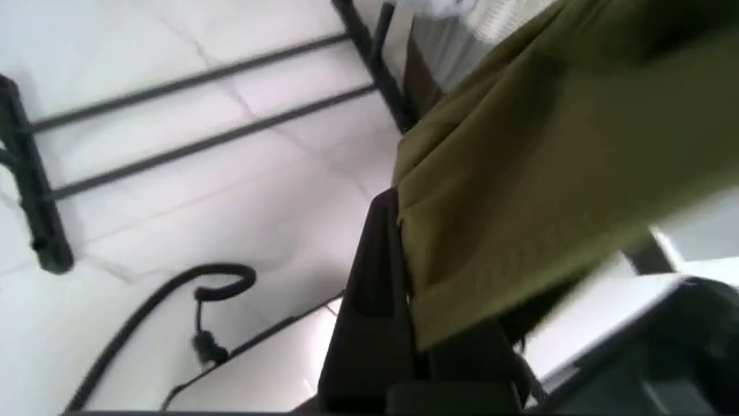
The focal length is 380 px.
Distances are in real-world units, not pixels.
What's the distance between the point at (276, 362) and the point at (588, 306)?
Around 69.2 cm
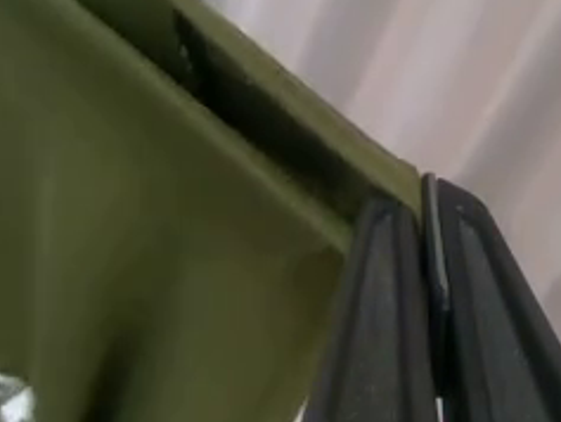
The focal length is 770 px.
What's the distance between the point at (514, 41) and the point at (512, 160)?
Around 20.4 cm
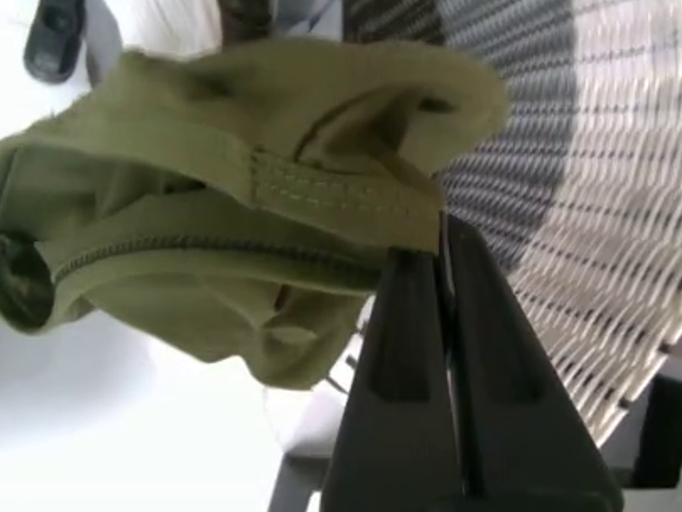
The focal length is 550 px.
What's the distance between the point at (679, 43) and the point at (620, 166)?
Around 8.9 cm
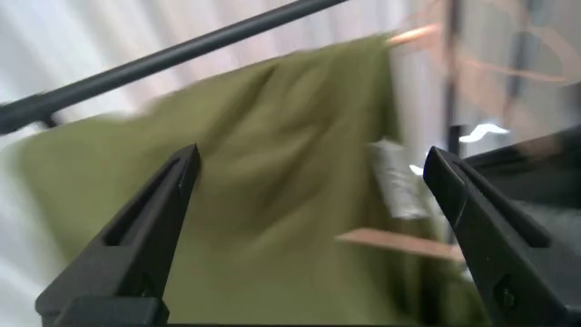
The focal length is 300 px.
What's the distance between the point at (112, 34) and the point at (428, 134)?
Around 152.1 cm
